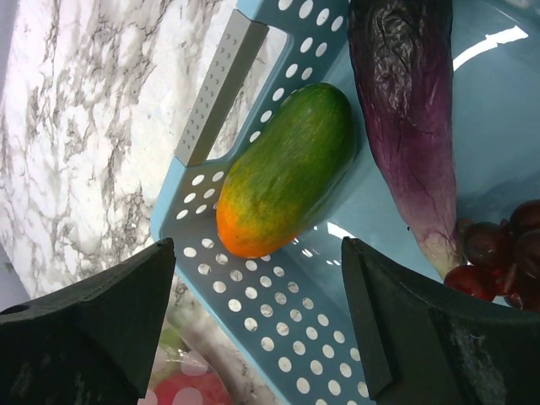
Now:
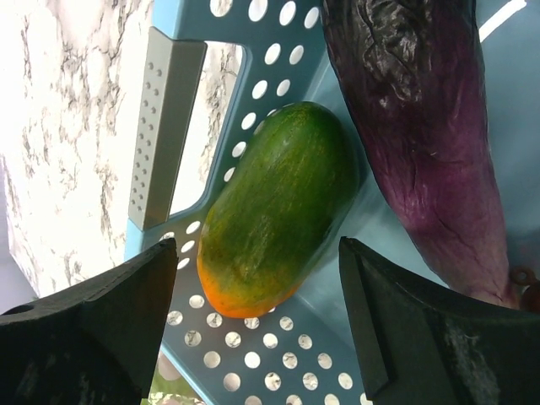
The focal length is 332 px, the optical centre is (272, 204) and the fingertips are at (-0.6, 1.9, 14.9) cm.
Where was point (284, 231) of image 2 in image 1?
[298, 177]
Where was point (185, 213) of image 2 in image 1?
[215, 162]
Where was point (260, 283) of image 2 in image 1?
[272, 219]
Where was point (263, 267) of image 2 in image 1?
[277, 206]
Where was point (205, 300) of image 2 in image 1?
[216, 242]
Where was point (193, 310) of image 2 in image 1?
[205, 249]
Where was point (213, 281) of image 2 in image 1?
[235, 215]
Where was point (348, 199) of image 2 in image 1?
[348, 160]
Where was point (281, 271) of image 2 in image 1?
[290, 211]
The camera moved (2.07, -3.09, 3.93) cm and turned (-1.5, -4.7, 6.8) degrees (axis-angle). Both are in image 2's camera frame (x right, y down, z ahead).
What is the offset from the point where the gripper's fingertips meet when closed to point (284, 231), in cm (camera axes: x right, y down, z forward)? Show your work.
Match in image 1: (298, 177)
Lens distortion: small
Corrected for the turn = (298, 177) rotated by (1.5, 4.7, -6.8) degrees = (322, 163)
Disparity in y = 163 - 231 = -68 px
Pixels from centre = 163 - 204 = -41 px
Depth = (focal length * move down - pixels from centre * move ahead) / disparity = (332 * (-3.09) - (-41) * 3.93) / (-68) = (-1025.88 - (-161.13)) / (-68) = -864.75 / (-68) = 12.7 cm
Right of the camera = (x - centre x) * depth / focal length = (284 - 272) * 12.7 / 332 = 0.5 cm
Down from the camera = (y - centre y) * depth / focal length = (231 - 204) * 12.7 / 332 = 1.0 cm
Offset = (right, down, depth) - fingertips = (0.5, 1.0, 12.7) - (-0.6, 1.9, 14.9) = (1.1, -0.9, -2.2) cm
If I closed now, would that point be between the fingertips? no
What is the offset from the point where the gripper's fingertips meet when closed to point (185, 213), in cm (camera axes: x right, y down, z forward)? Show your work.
Match in image 1: (215, 162)
Lens distortion: small
Corrected for the turn = (215, 162) rotated by (1.5, 4.7, -6.8) degrees = (237, 159)
Disparity in y = 159 - 213 = -54 px
Pixels from centre = 159 - 204 = -45 px
Depth = (focal length * move down - pixels from centre * move ahead) / disparity = (332 * (-3.09) - (-45) * 3.93) / (-54) = (-1025.88 - (-176.85)) / (-54) = -849.03 / (-54) = 15.7 cm
Right of the camera = (x - centre x) * depth / focal length = (185 - 272) * 15.7 / 332 = -4.1 cm
Down from the camera = (y - centre y) * depth / focal length = (213 - 204) * 15.7 / 332 = 0.4 cm
Offset = (right, down, depth) - fingertips = (-4.1, 0.4, 15.7) - (-0.6, 1.9, 14.9) = (-3.5, -1.5, 0.8) cm
If I closed now, would that point be between the fingertips? no
